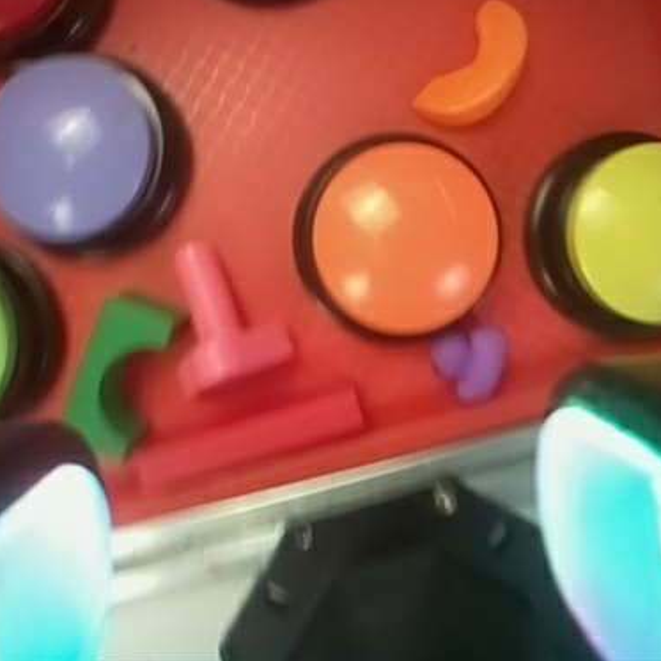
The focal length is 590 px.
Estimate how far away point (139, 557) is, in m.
0.249
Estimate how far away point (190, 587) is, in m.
0.250
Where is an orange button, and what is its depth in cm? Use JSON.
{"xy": [397, 220], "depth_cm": 22.4}
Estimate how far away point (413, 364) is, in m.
0.254
